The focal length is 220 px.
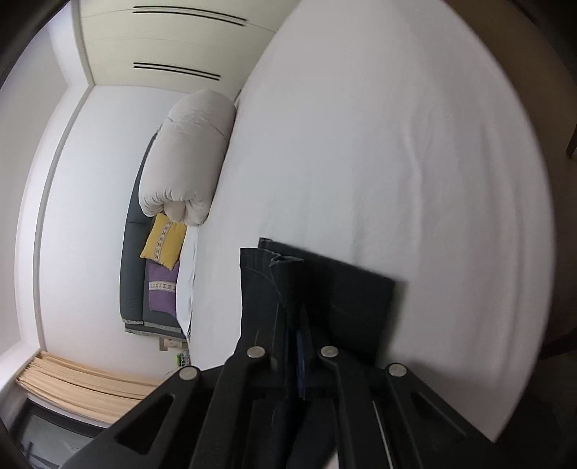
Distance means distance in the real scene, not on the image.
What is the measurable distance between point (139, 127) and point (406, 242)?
7.638 feet

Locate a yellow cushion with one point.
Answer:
(162, 242)

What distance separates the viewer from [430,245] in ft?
0.291

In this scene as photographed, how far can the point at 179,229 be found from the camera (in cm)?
147.3

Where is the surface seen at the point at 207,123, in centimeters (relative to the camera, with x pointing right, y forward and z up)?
(-32.7, 75.5, 51.0)

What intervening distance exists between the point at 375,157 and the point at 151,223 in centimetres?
186.1

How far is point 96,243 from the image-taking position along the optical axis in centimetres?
143.9

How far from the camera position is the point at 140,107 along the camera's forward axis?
1.480 m

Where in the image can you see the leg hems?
[274,263]

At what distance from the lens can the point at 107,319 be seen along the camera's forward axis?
1.478m

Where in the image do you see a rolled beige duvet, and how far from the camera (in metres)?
(188,155), 0.746 metres

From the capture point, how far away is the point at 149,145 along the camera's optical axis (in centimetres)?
152.0

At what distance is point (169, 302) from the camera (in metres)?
1.413

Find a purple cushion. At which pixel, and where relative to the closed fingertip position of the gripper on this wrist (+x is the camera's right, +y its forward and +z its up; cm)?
(162, 289), offset (-90.2, 127.9, -24.7)

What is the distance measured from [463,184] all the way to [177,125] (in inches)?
38.23

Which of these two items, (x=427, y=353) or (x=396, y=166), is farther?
(x=396, y=166)

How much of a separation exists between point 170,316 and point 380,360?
1.922 meters

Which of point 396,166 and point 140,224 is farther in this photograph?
point 140,224

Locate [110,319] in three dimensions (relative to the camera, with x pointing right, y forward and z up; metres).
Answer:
(-1.635, 1.493, -0.642)

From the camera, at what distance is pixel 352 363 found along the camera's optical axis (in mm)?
74

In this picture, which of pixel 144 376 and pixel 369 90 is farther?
pixel 144 376
